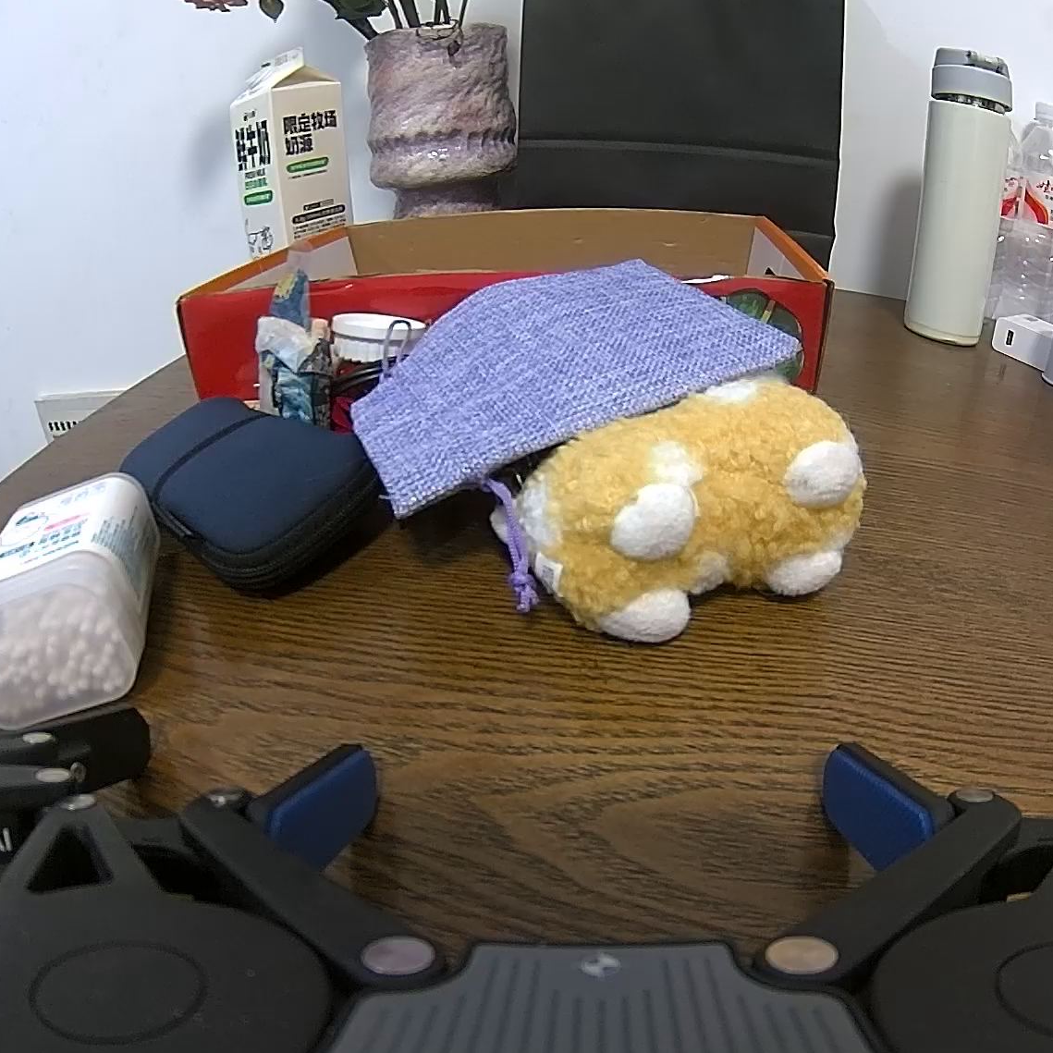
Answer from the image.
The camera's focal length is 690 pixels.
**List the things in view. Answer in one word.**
Clutter

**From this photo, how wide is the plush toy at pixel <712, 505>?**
2.1in wide.

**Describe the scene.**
A yellow and white plush toy lies on a dark wooden table beside a purple fabric pouch and a dark blue zippered case. Behind them are a red and orange box, a milk carton, a vase with flowers, a black chair and a pale bottle with a grey lid. A clear container of cotton swabs sits on the left, and the black gripper with blue fingertips is in the foreground.

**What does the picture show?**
A robot gripper faces a wooden table holding a plush toy, a purple pouch, a dark blue case and an open box, among other items.

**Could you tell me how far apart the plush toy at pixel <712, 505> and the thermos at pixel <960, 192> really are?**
Somewhere around 16.2in.

